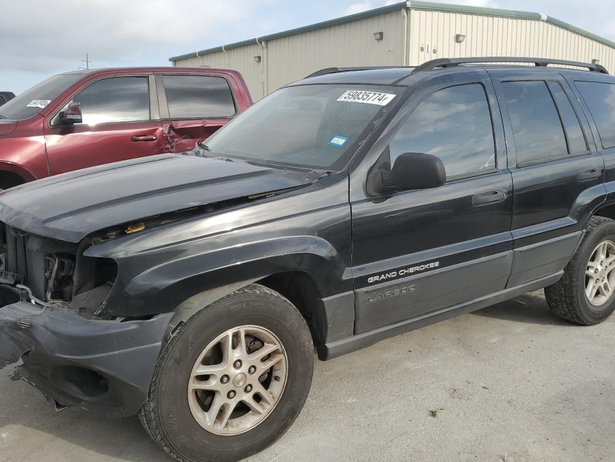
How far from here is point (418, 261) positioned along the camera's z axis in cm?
329

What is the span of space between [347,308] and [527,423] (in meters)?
1.11

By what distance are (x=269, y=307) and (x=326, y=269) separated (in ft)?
1.17

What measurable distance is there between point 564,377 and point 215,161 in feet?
8.00

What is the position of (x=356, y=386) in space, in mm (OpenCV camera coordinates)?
(286, 901, 3569)

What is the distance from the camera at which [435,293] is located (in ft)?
11.2

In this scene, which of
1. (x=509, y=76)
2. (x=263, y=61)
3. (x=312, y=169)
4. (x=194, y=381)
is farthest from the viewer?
(x=263, y=61)

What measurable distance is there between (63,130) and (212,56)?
63.6 ft

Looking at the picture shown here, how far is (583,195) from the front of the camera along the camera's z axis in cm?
414

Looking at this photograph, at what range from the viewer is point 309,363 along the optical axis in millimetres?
2949

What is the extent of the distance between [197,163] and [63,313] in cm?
119

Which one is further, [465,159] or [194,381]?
[465,159]

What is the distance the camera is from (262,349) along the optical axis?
281cm

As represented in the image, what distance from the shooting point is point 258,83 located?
21.4m

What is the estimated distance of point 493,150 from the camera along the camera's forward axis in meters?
3.66

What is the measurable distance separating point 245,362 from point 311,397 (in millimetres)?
815

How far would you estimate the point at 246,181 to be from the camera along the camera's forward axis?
9.75ft

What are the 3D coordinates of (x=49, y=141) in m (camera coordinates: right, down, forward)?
(-2.44, -0.85, 5.93)

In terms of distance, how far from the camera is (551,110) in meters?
4.10

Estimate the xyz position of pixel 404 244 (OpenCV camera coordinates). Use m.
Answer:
(0.51, 0.07, 3.23)

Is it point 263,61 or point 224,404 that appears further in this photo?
point 263,61

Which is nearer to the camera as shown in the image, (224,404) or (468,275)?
(224,404)

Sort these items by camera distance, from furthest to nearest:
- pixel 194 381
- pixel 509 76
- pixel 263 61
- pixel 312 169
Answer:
pixel 263 61
pixel 509 76
pixel 312 169
pixel 194 381
